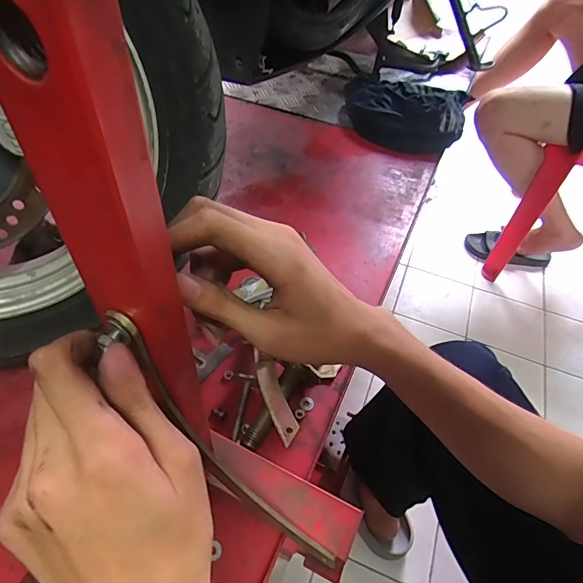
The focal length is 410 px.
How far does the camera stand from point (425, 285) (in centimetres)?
125.9

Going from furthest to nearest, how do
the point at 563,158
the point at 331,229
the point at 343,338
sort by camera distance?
1. the point at 563,158
2. the point at 331,229
3. the point at 343,338

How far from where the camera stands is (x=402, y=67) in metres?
1.018

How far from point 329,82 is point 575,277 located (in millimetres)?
1033

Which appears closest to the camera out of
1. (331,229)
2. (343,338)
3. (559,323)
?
(343,338)

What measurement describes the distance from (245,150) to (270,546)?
2.065 feet

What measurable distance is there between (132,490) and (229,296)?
0.103 meters

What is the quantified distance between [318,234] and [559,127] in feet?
2.527

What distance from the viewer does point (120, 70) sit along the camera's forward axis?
4.50 inches

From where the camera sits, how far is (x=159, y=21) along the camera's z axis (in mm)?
314

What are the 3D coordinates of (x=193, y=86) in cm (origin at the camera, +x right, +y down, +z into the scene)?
(-8.1, -16.9, 34.1)

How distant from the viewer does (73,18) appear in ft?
0.319

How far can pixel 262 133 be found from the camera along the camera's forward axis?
795 mm

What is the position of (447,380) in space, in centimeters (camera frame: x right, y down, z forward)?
(10.5, 6.0, 27.9)

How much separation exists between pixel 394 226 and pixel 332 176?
16.1 centimetres

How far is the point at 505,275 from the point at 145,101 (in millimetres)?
1264

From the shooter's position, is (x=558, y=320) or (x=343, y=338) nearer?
(x=343, y=338)

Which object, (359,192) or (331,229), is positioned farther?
(359,192)

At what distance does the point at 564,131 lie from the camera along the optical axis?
988 millimetres

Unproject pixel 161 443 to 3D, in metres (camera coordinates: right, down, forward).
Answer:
(-0.056, 0.066, 0.179)

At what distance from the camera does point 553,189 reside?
1087 mm

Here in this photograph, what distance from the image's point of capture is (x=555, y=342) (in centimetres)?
114.2

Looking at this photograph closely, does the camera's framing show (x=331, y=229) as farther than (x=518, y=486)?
Yes
